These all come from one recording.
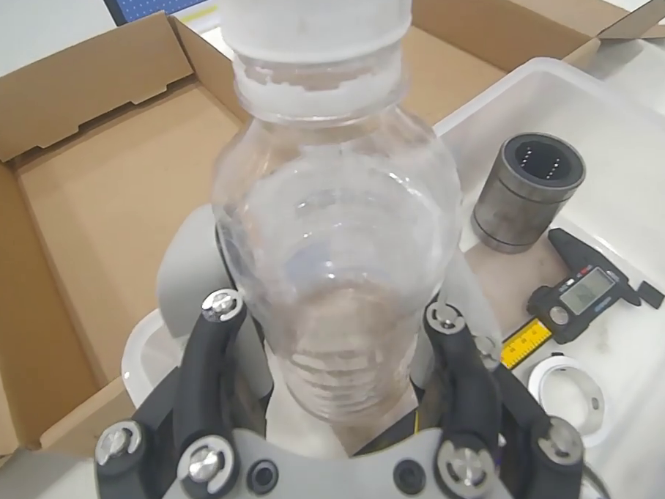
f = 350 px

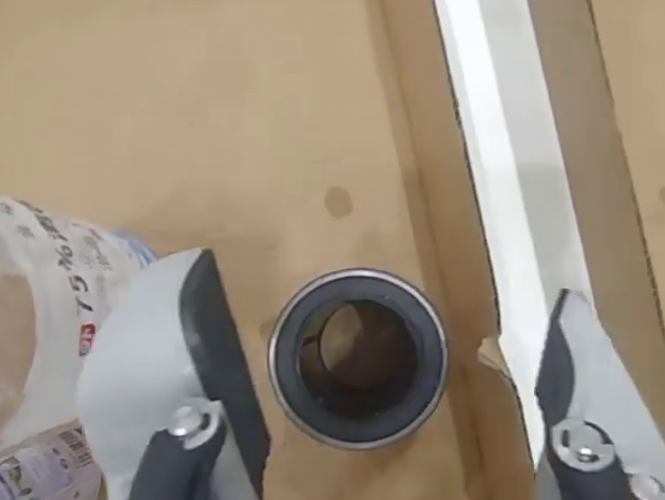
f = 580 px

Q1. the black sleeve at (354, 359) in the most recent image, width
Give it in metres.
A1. 0.050 meters

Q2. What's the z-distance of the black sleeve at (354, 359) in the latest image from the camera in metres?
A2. 0.230 meters

